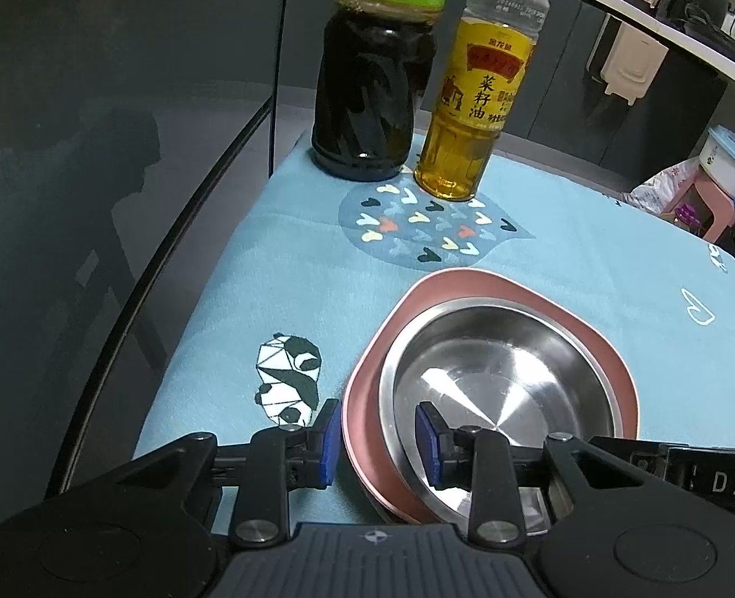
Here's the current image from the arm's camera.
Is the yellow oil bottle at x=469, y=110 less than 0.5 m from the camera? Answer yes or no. Yes.
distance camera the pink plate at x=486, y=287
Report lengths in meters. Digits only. 0.207
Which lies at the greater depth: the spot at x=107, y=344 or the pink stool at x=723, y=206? pink stool at x=723, y=206
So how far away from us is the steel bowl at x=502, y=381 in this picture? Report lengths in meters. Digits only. 0.194
